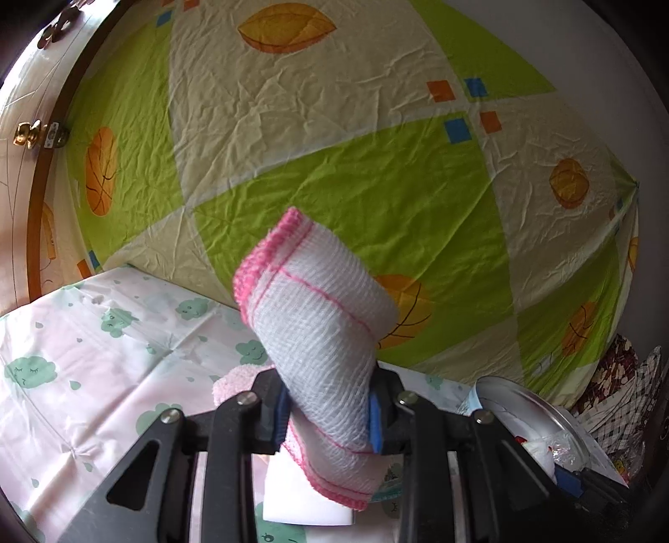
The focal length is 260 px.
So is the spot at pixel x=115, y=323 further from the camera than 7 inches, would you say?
Yes.

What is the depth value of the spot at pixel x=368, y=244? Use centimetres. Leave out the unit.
32.4

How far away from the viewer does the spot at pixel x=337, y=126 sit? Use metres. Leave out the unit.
0.278

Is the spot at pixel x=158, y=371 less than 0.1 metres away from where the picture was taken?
No.

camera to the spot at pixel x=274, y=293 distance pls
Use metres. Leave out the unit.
0.089

